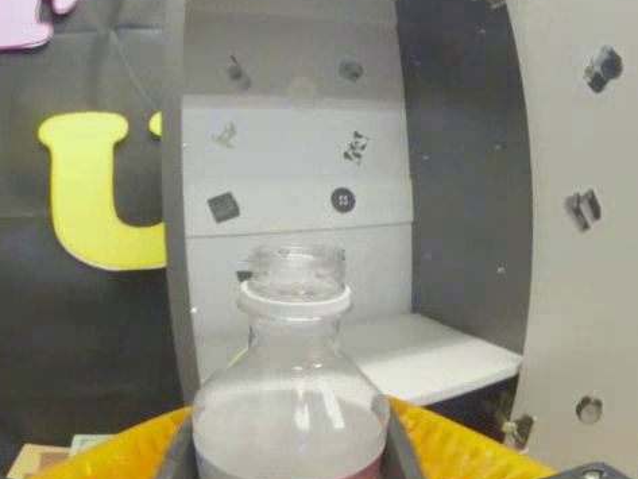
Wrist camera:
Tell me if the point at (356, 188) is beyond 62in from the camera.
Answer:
Nope
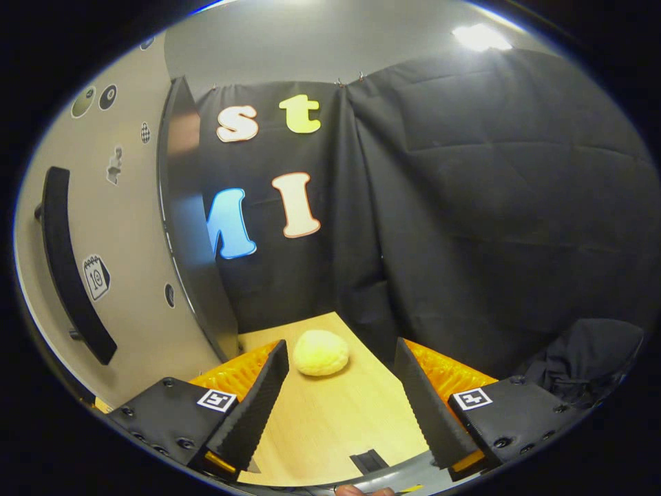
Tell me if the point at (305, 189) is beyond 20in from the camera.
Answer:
Yep
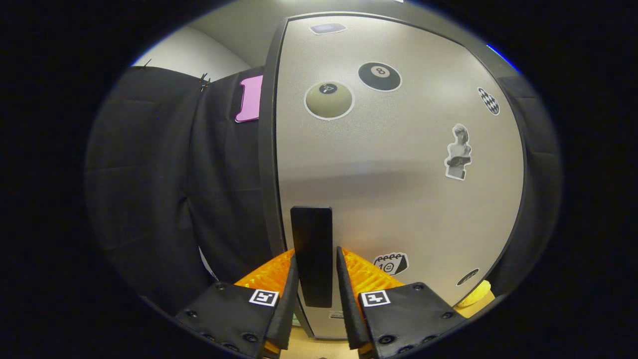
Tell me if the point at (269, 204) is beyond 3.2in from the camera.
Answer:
Yep
